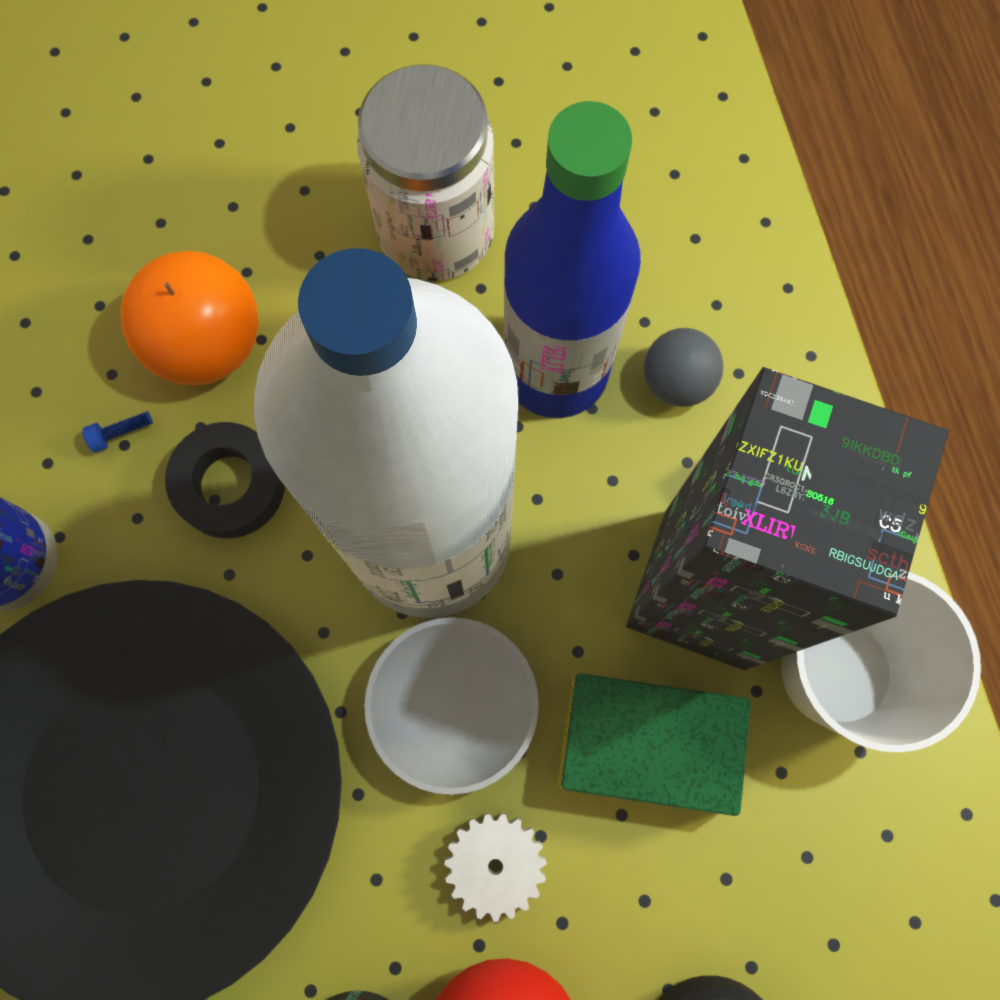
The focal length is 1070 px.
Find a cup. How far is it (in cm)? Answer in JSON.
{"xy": [892, 675], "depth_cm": 55.9}
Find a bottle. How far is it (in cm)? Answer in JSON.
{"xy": [572, 266], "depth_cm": 43.8}
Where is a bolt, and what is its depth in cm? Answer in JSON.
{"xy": [122, 427], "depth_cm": 58.6}
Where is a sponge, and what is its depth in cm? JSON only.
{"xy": [655, 744], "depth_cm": 51.9}
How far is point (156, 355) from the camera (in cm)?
55.3
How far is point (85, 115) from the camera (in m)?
0.643
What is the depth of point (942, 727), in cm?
48.6
